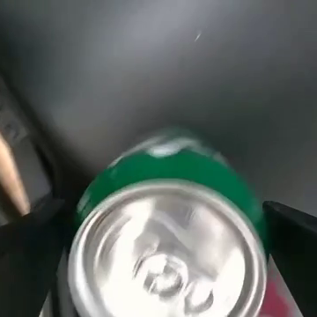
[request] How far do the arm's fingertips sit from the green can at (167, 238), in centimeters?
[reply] 2.8 cm.
